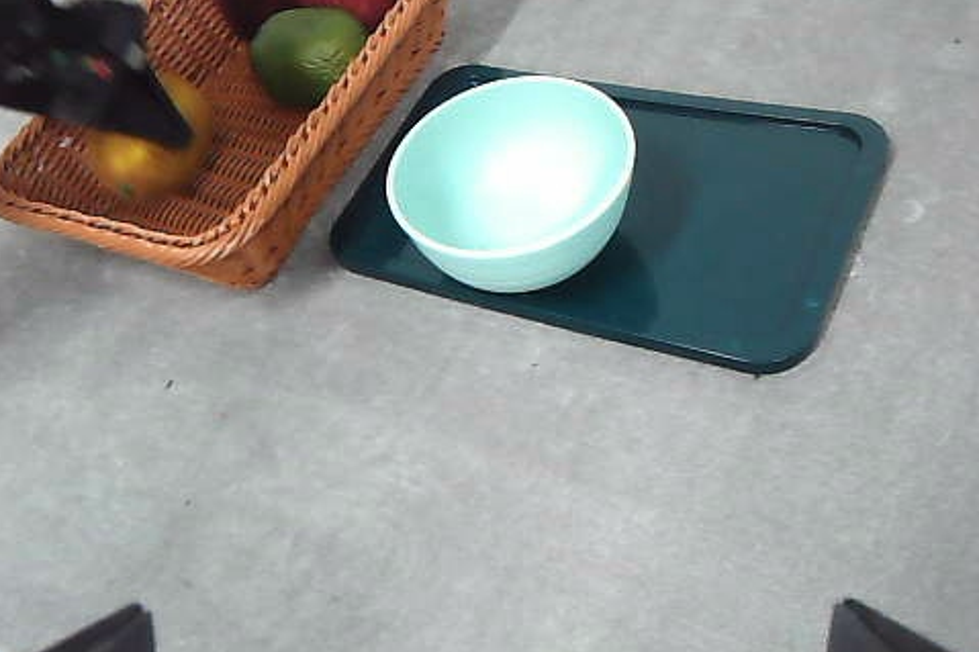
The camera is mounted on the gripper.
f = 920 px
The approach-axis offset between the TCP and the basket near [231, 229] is 0.349 m.
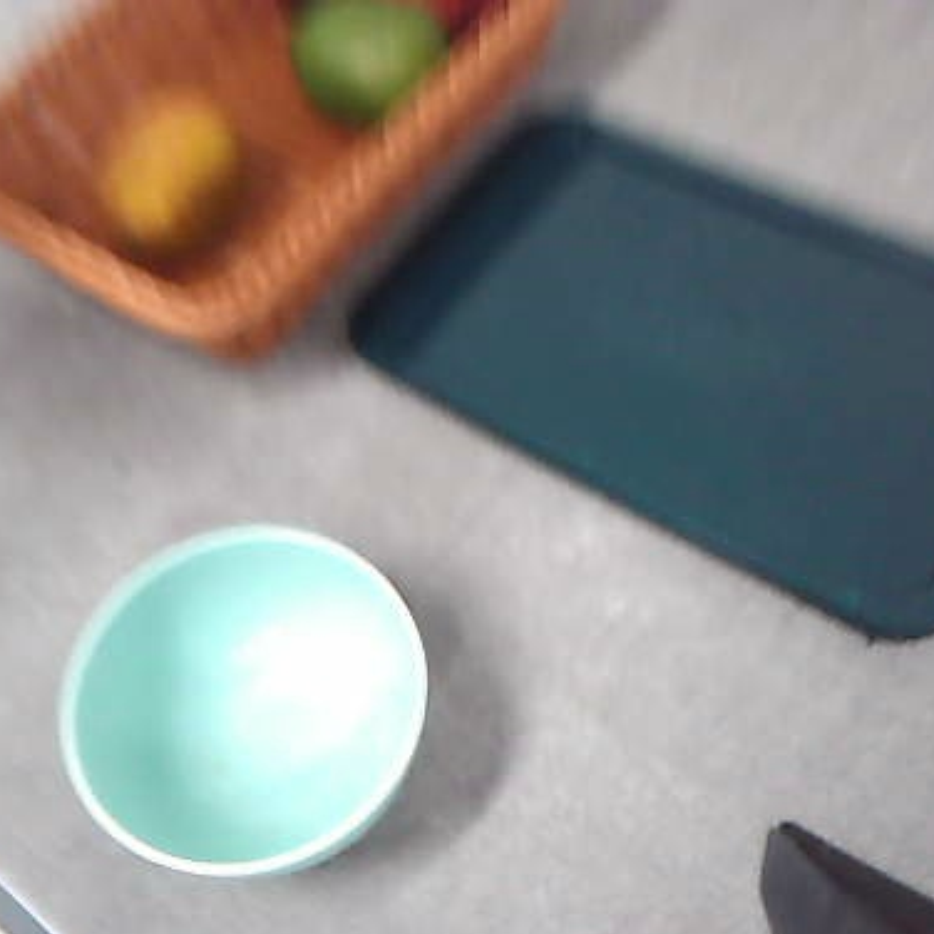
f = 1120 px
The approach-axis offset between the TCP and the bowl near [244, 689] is 0.268 m.
